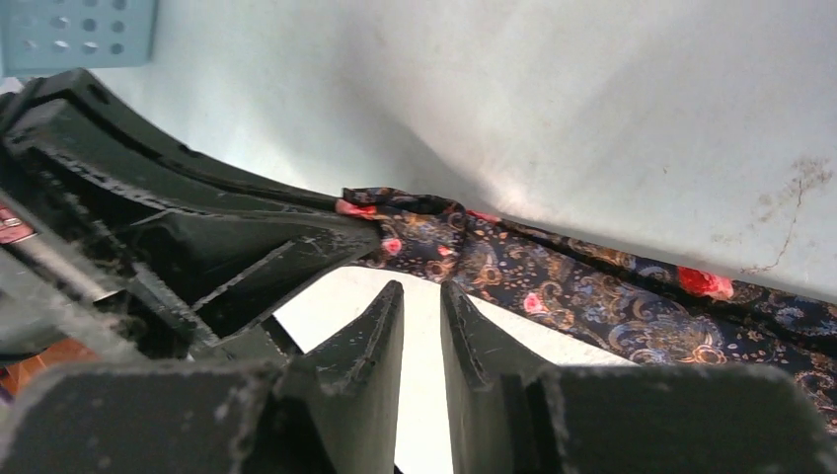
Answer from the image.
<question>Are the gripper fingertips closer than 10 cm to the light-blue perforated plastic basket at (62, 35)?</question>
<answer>no</answer>
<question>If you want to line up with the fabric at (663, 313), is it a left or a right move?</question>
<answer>right</answer>
